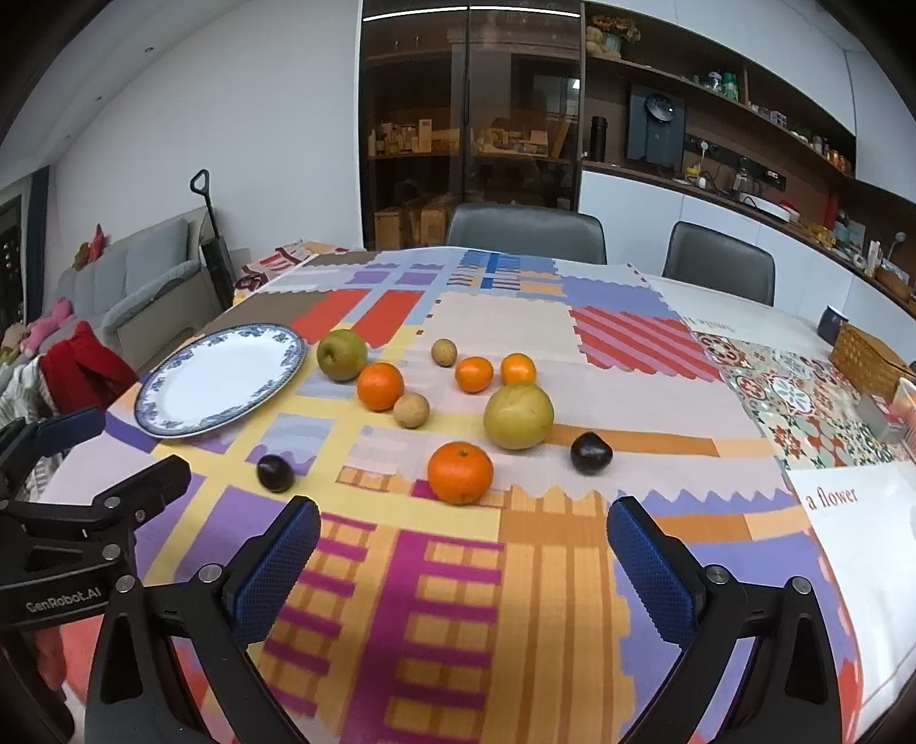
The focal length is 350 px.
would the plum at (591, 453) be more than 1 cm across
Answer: yes
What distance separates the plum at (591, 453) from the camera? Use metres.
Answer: 0.23
